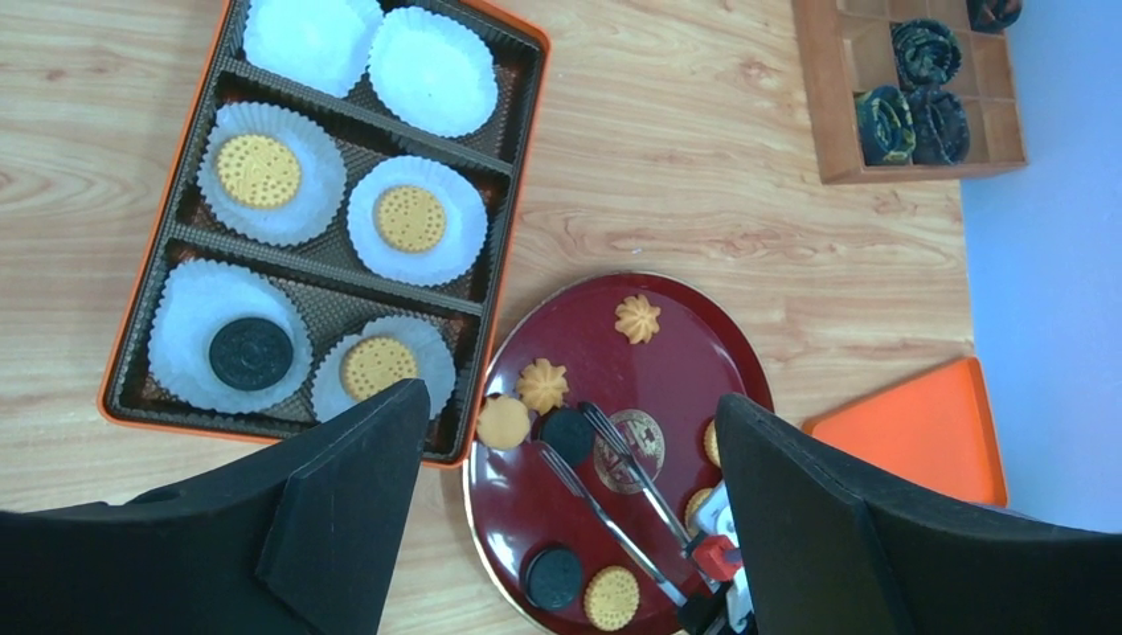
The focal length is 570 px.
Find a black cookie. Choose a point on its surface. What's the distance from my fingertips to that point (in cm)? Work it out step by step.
Where the fingertips would meet: at (568, 394), depth ≈ 14.9 cm
Black cookie: at (250, 344), depth ≈ 34.9 cm
Forward = object depth - fingertip depth = 34.9 - 14.9 = 20.0 cm
Right of the fingertips ≈ -19.7 cm
Down from the fingertips ≈ -0.5 cm
Straight-line distance = √(forward² + right² + down²) = √(20.0² + (-19.7)² + (-0.5)²) = 28.1 cm
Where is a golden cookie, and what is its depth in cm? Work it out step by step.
Location: (258, 166)
Opposite edges: (258, 135), (258, 208)
Size in the image = 208 - 135 = 73 px
True size ≈ 4.6 cm
Distance = focal length × true size / size in the image = 570 × 4.6 / 73 = 35.9 cm
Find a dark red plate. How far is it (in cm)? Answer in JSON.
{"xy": [664, 377], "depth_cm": 50.6}
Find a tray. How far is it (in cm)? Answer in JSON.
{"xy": [340, 294], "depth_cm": 38.3}
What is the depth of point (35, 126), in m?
0.325
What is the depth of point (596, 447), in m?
0.468
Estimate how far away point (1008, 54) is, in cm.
75.0
